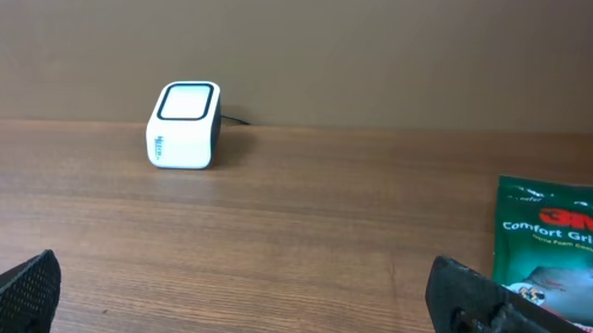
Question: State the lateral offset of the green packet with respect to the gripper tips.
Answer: right: 27.8 cm

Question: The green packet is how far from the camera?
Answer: 33.4 cm

